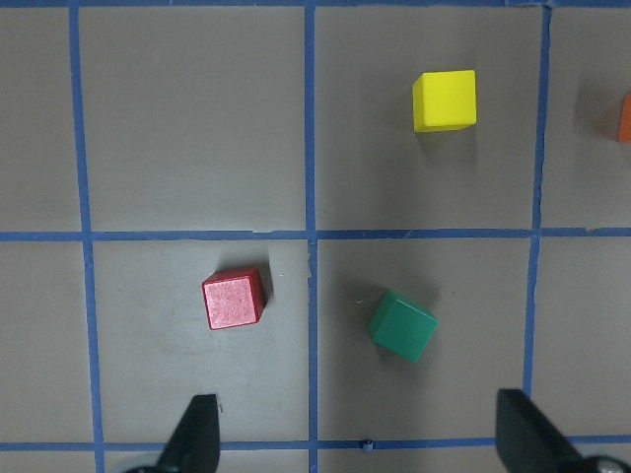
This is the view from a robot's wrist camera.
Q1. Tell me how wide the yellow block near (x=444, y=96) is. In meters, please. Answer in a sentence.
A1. The yellow block near (x=444, y=96) has a width of 0.058 m.

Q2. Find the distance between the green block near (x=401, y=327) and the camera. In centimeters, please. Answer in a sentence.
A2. The green block near (x=401, y=327) lies at roughly 45.0 cm from the camera.

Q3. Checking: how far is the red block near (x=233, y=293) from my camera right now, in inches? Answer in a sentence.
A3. The camera is separated from the red block near (x=233, y=293) by 17.7 in.

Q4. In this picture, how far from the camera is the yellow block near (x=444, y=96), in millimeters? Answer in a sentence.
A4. Measured from the camera, the yellow block near (x=444, y=96) is 427 mm away.

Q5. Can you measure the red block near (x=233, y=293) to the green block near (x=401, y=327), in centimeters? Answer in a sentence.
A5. The straight-line distance between the red block near (x=233, y=293) and the green block near (x=401, y=327) is 16.9 cm.

